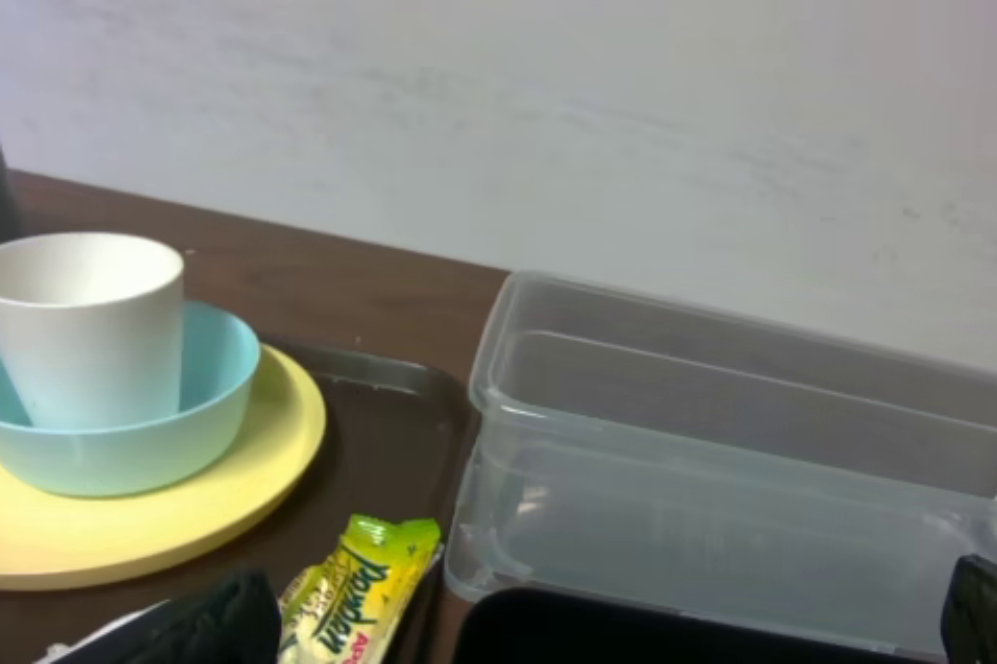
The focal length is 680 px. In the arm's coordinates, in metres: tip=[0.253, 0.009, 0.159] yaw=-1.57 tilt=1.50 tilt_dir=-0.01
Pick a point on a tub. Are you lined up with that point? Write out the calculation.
Tub: at (770, 460)
Going straight down, the gripper lands: below the picture
Offset right in the picture ≈ 0.077 m
Offset up in the picture ≈ 0.141 m
Picture right, in the arm's axes = (cos(yaw), sin(yaw)) = (cos(-1.57), sin(-1.57)) = (0.001, -1.000)
Picture up, in the arm's axes = (-sin(yaw), cos(yaw)) = (1.000, 0.001)
Move = offset right * picture right + offset up * picture up = 0.077 * (0.001, -1.000) + 0.141 * (1.000, 0.001) = (0.141, -0.077) m
Goal = tip + move = (0.253, 0.009) + (0.141, -0.077) = (0.394, -0.068) m
Length of the move = sqrt(0.141^2 + (-0.077)^2) = 0.161 m
Lined up (within 0.02 m)? 0.161 >= 0.02, so no
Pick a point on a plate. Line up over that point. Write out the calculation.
Plate: at (251, 460)
Going straight down, the gripper lands: below the picture
Offset right in the picture ≈ -0.143 m
Offset up in the picture ≈ 0.198 m
Picture right, in the arm's axes = (cos(yaw), sin(yaw)) = (cos(-1.57), sin(-1.57)) = (0.001, -1.000)
Picture up, in the arm's axes = (-sin(yaw), cos(yaw)) = (1.000, 0.001)
Move = offset right * picture right + offset up * picture up = -0.143 * (0.001, -1.000) + 0.198 * (1.000, 0.001) = (0.198, 0.143) m
Goal = tip + move = (0.253, 0.009) + (0.198, 0.143) = (0.451, 0.152) m
Length of the move = sqrt(0.198^2 + 0.143^2) = 0.244 m
Already lined up (within 0.02 m)? 0.244 >= 0.02, so no
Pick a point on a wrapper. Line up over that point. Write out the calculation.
Wrapper: at (343, 629)
Going straight down, the gripper lands: below the picture
Offset right in the picture ≈ -0.067 m
Offset up in the picture ≈ 0.101 m
Picture right, in the arm's axes = (cos(yaw), sin(yaw)) = (cos(-1.57), sin(-1.57)) = (0.001, -1.000)
Picture up, in the arm's axes = (-sin(yaw), cos(yaw)) = (1.000, 0.001)
Move = offset right * picture right + offset up * picture up = -0.067 * (0.001, -1.000) + 0.101 * (1.000, 0.001) = (0.101, 0.067) m
Goal = tip + move = (0.253, 0.009) + (0.101, 0.067) = (0.354, 0.076) m
Length of the move = sqrt(0.101^2 + 0.067^2) = 0.121 m
Already lined up (within 0.02 m)? 0.121 >= 0.02, so no
